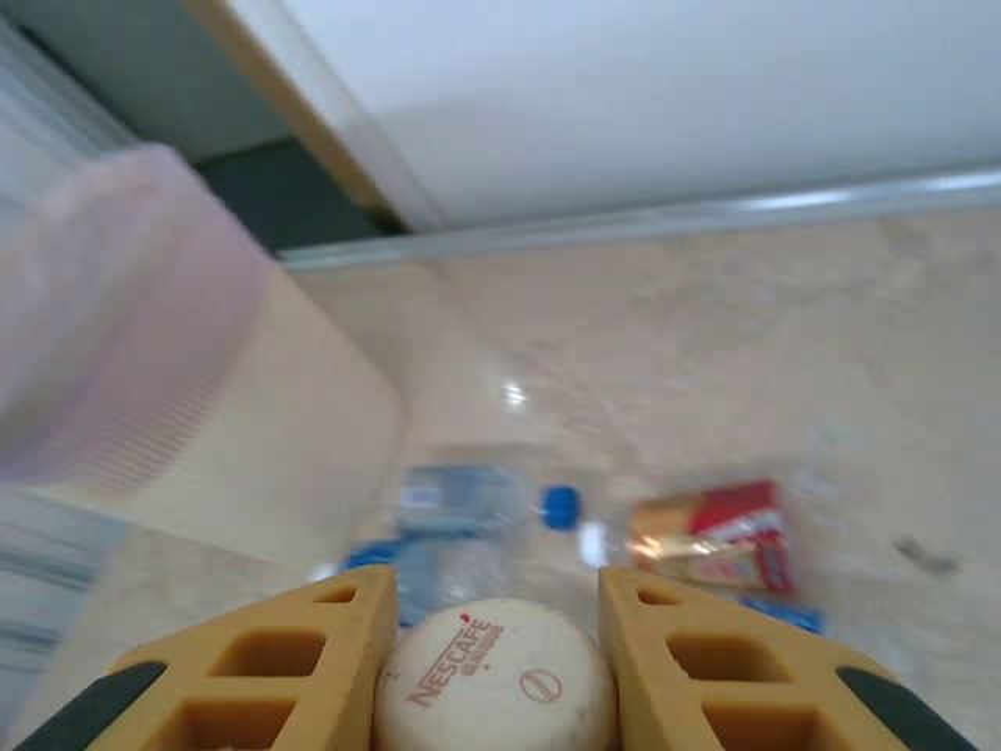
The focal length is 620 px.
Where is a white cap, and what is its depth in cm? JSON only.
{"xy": [591, 532], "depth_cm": 41.3}
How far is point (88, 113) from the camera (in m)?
0.726
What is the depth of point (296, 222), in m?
2.621
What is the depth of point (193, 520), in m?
0.449
